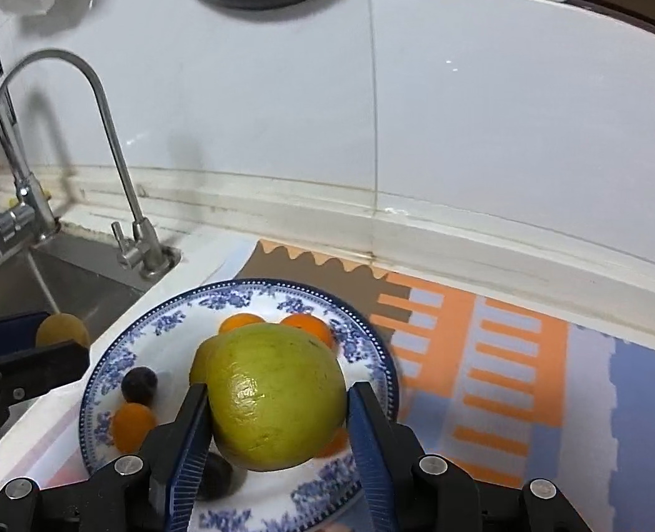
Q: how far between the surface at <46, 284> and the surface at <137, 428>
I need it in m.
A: Approx. 0.316 metres
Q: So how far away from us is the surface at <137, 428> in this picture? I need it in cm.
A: Approx. 19.3 centimetres
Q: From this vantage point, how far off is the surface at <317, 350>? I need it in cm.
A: Approx. 11.1 centimetres
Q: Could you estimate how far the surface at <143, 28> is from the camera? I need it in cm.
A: Approx. 31.9 centimetres
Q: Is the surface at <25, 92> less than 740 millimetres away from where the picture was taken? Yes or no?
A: Yes
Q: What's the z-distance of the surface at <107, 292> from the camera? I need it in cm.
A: Approx. 36.7 centimetres
